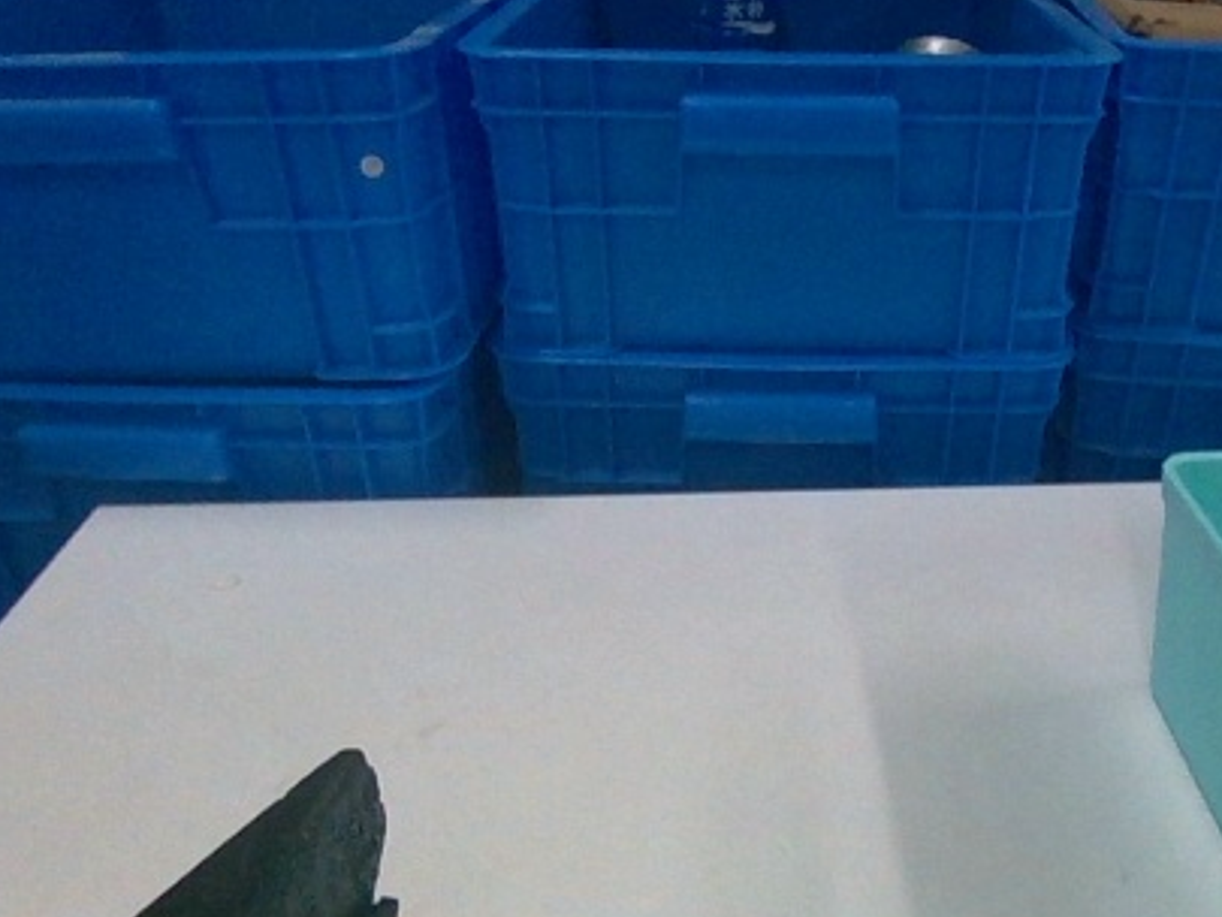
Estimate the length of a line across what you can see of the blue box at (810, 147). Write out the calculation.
Actual size ≈ 29.0 cm
Edge pixels: (493, 147), (1084, 147)
Size in the image = 1084 - 493 = 591 px
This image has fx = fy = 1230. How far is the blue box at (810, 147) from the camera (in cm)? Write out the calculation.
Distance from the camera = focal length · actual size / size in the image = 1230 · 29.0 / 591 = 60.4 cm
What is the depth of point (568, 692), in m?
0.50
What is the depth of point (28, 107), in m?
0.53
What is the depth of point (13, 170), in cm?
55.1
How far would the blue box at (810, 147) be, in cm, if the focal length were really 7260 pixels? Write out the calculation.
Distance from the camera = focal length · actual size / size in the image = 7260 · 29.0 / 591 = 356.2 cm
